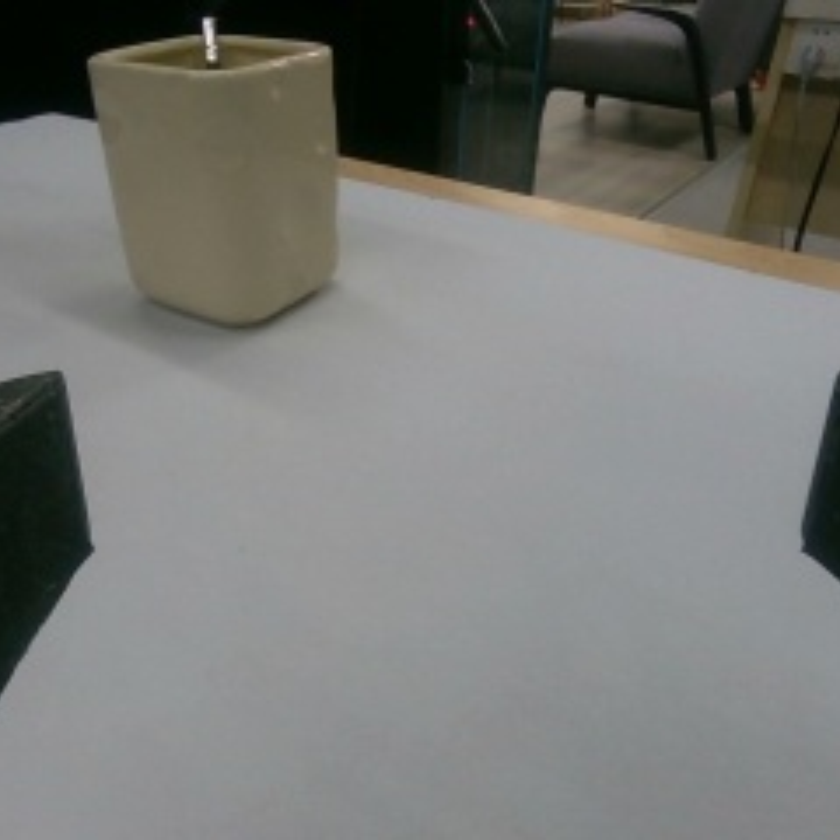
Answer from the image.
Does the cup @ column 218, row 131 measure less than 200 millimetres from side to side? Write 1 for yes and 0 for no.
1
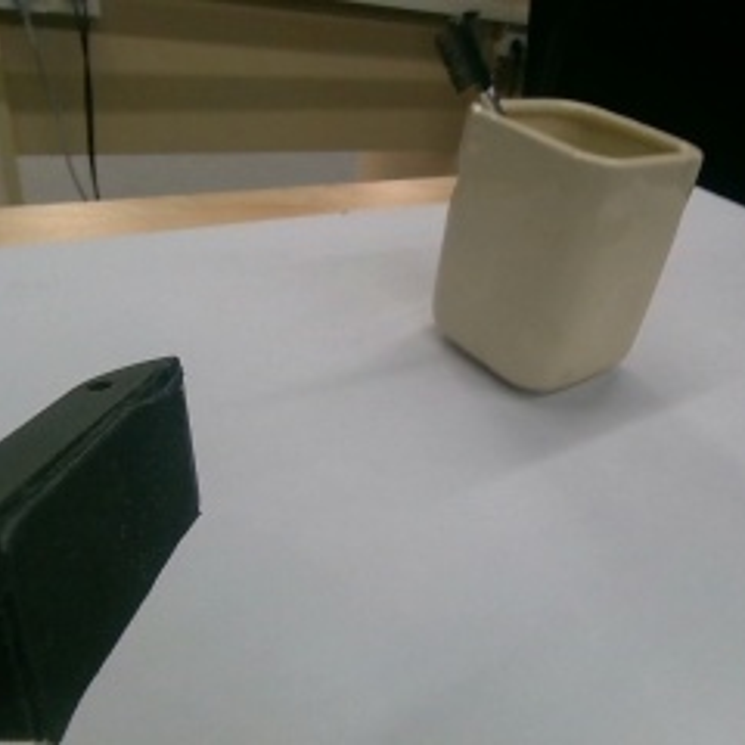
Does the cream square cup @ column 578, row 178 measure less than 60 millimetres from side to side? Write 1 for yes and 0 for no.
0
